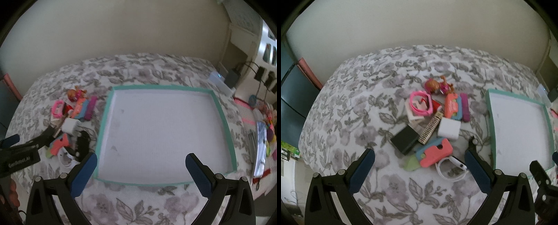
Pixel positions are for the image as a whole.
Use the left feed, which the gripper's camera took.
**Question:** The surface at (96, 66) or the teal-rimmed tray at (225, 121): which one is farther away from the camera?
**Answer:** surface at (96, 66)

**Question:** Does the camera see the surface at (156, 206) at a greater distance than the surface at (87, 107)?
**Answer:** No.

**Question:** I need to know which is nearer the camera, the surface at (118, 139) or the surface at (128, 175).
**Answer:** surface at (128, 175)

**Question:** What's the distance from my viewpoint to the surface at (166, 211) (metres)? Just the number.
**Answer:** 0.142

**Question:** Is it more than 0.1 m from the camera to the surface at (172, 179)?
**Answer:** Yes.

